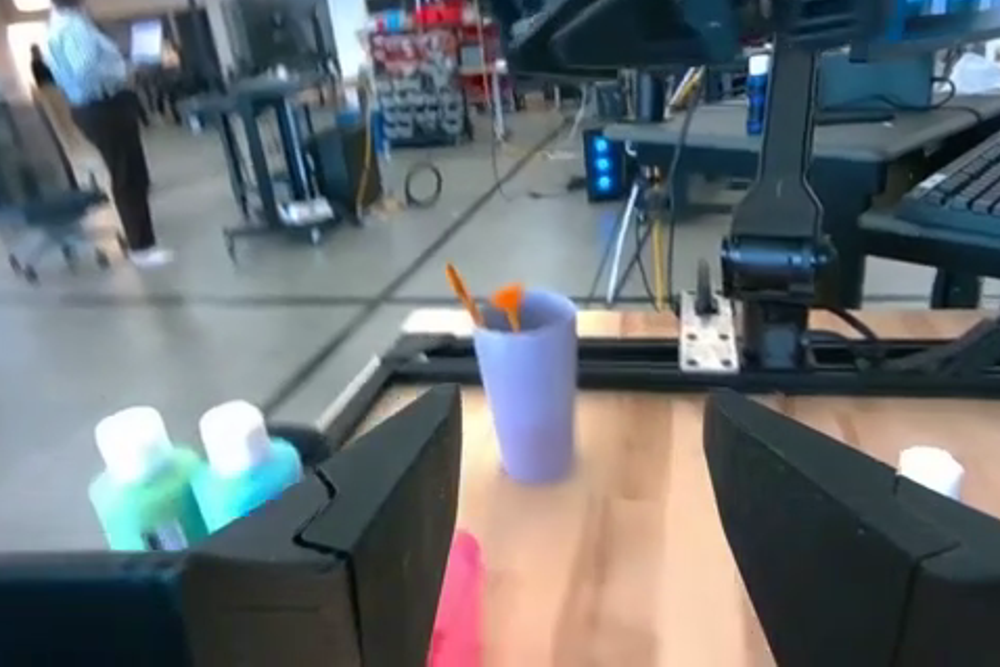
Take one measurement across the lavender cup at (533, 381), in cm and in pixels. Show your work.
Real span ≈ 6.7 cm
Opposite edges: (485, 392), (575, 373)
Apparent span = √((575 − 485)² + (392 − 373)²) = 92 px
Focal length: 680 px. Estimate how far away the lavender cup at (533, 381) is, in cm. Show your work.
Distance = focal length × real span ÷ apparent span = 680 × 6.7 ÷ 92 = 49.5 cm
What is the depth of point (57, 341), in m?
3.09
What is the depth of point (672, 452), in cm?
53.0
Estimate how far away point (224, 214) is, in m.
4.92
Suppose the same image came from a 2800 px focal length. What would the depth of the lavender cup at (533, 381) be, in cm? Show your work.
Distance = focal length × real span ÷ apparent span = 2800 × 6.7 ÷ 92 = 203.9 cm
